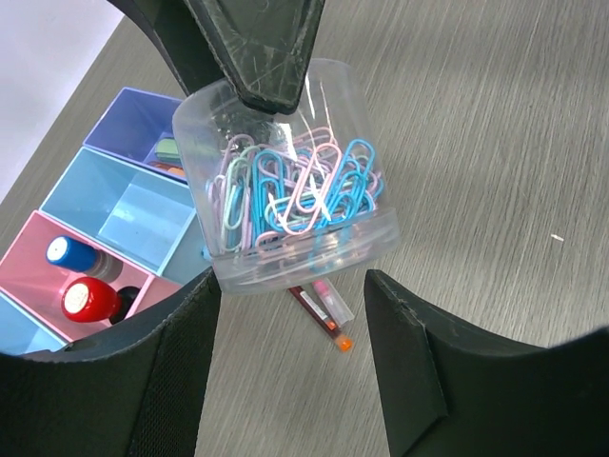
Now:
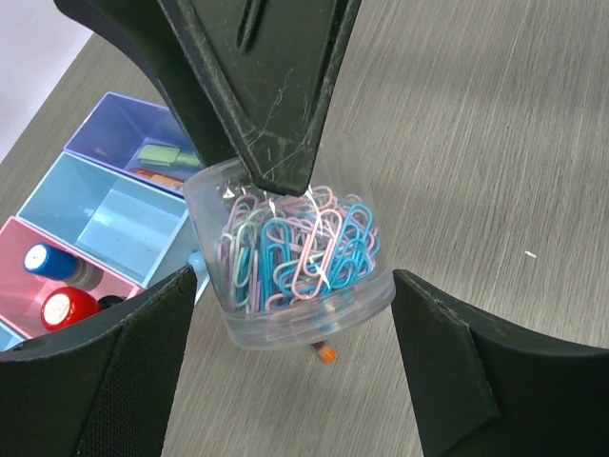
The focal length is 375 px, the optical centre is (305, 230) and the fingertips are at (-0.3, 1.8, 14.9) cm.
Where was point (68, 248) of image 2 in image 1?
[88, 240]
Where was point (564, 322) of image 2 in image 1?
[596, 308]
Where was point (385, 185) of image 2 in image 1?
[402, 170]
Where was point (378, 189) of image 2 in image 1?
[394, 176]
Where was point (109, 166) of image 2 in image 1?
[127, 159]
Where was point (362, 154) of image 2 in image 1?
[377, 140]
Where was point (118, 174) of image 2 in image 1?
[136, 167]
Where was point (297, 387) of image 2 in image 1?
[313, 377]
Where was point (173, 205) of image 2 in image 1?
[188, 195]
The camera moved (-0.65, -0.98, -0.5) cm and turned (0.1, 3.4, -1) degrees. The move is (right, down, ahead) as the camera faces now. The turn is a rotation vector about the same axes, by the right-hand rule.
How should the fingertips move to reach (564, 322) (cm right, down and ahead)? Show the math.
Match in image 1: (596, 308)
Lens distortion: small
With the camera's turn undone = (596, 308) rotated by (-0.1, -3.4, 1) degrees = (561, 310)
Disparity in y = 310 − 322 = -12 px
Pixels from centre = 310 − 230 = 80 px
Depth = (focal length × move down − pixels from centre × move ahead) ÷ disparity = (375 × (-0.98) − 80 × (-0.5)) ÷ (-12) = (-367.5 − (-40)) ÷ (-12) = -327.5 ÷ (-12) = 27.3 cm
Right of the camera ≈ 19.2 cm
Down from the camera ≈ 6.8 cm
Offset = (right, down, depth) − fingertips = (19.2, 6.8, 27.3) − (-0.3, 1.8, 14.9) = (19.5, 5.0, 12.4) cm
Between the fingers? no
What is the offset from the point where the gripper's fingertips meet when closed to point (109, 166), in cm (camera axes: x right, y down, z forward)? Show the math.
Match in image 1: (127, 159)
Lens distortion: small
With the camera's turn undone = (127, 159) rotated by (-0.1, -3.4, 1) degrees = (100, 154)
Disparity in y = 154 − 166 = -12 px
Pixels from centre = 154 − 230 = -76 px
Depth = (focal length × move down − pixels from centre × move ahead) ÷ disparity = (375 × (-0.98) − (-76) × (-0.5)) ÷ (-12) = (-367.5 − 38) ÷ (-12) = -405.5 ÷ (-12) = 33.8 cm
Right of the camera ≈ -17.8 cm
Down from the camera ≈ -5.9 cm
Offset = (right, down, depth) − fingertips = (-17.8, -5.9, 33.8) − (-0.3, 1.8, 14.9) = (-17.5, -7.7, 18.9) cm
Between the fingers? no
